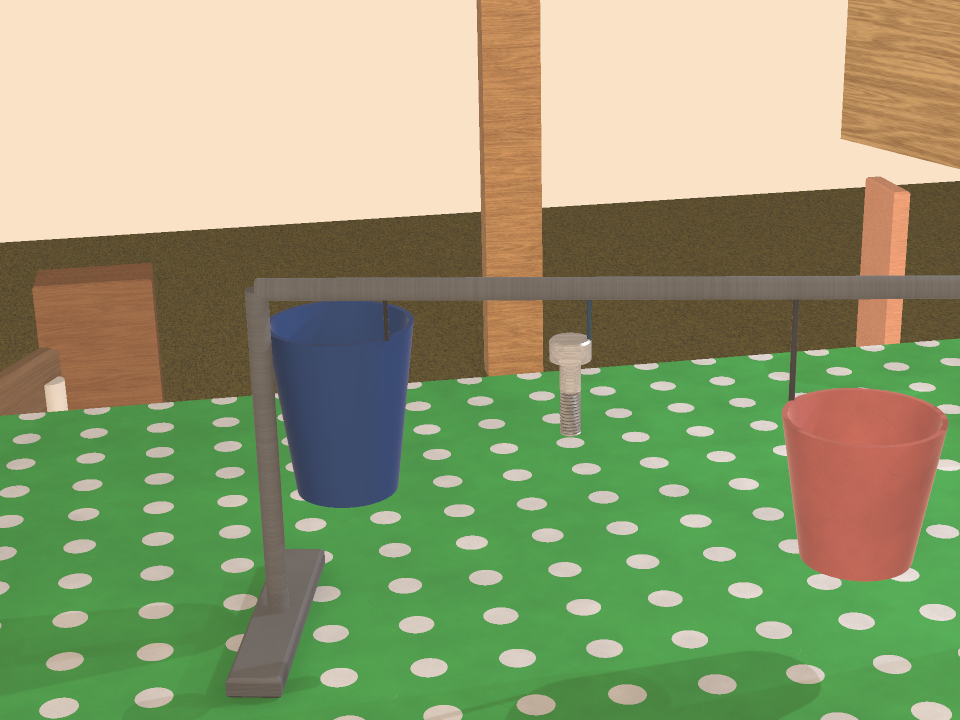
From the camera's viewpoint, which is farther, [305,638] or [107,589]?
[107,589]

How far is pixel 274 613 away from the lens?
0.94 m

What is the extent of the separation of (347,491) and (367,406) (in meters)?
0.05

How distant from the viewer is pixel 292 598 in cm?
95.3

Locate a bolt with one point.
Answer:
[570, 363]

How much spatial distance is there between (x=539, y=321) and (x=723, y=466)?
2837 millimetres

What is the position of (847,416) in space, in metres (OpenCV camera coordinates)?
(0.203, 0.031, 0.895)

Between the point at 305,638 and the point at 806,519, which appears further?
the point at 305,638

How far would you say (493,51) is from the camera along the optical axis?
3.75 metres

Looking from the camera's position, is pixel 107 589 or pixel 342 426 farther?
pixel 107 589

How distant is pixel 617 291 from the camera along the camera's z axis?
0.86m

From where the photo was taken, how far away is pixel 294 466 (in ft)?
3.04

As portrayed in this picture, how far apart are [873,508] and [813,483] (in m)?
0.03

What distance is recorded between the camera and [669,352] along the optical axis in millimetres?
4169

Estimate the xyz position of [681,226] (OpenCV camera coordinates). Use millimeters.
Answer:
(666, -441, 5349)

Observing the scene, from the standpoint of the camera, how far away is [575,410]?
0.89m

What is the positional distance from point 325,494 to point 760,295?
26.7 centimetres

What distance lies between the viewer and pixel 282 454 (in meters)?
1.19
